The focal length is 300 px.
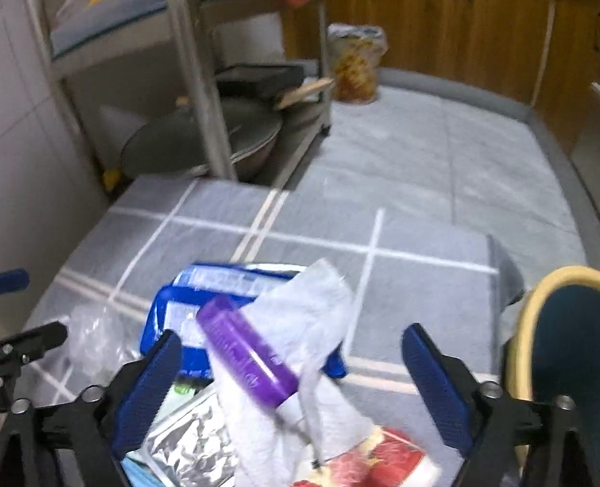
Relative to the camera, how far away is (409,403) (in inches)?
7.64

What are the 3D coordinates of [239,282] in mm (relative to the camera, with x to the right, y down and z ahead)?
(-51, 33, 248)

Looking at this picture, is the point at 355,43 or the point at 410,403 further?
the point at 355,43

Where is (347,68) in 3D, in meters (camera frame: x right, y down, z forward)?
(0.175, -0.644, 0.950)

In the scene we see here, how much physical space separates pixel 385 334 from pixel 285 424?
0.370 feet

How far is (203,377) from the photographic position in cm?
20.4

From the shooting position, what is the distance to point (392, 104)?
106.4cm

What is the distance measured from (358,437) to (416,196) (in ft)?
2.102

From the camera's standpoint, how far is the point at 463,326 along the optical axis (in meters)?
0.230

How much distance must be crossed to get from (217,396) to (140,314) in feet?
0.436

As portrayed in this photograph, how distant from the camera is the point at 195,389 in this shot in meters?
0.197

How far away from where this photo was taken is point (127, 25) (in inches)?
9.36

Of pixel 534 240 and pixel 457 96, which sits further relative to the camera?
pixel 457 96

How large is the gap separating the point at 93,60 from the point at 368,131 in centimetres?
81.9

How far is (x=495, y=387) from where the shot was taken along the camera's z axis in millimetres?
64

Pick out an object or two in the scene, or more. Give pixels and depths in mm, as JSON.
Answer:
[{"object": "foil pack", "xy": [192, 458], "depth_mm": 149}, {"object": "purple roll", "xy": [245, 357], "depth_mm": 182}]

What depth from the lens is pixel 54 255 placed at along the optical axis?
491 mm

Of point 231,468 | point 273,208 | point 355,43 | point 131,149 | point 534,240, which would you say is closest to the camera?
point 231,468
